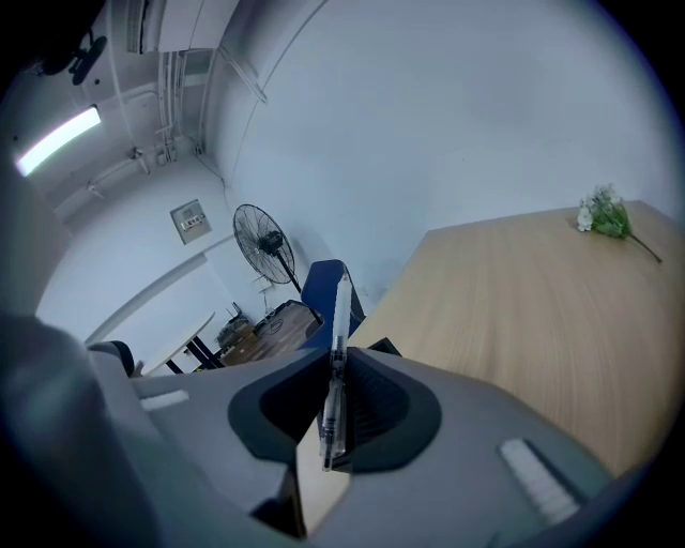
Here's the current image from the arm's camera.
Of the pair pixel <469, 208> and pixel <469, 155>, the one farther out is pixel <469, 208>.
From where the picture was taken, pixel <353, 218> is about 98.8 centimeters away.
Between pixel <355, 182> and pixel <360, 335>, the more distant from the lens is pixel <355, 182>.
